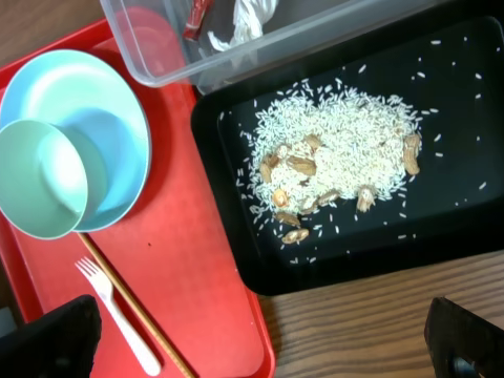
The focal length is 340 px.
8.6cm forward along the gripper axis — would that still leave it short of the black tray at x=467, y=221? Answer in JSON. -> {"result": true}
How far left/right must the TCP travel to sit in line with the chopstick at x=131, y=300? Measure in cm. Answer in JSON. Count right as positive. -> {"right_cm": -14.9}
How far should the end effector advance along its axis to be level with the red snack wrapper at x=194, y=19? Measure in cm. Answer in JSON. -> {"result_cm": 26.3}
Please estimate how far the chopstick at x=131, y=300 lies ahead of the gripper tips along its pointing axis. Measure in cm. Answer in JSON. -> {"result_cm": 22.2}
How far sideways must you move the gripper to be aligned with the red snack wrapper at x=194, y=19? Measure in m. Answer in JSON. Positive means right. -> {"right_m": -0.062}
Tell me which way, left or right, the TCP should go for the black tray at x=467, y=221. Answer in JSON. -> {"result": "right"}
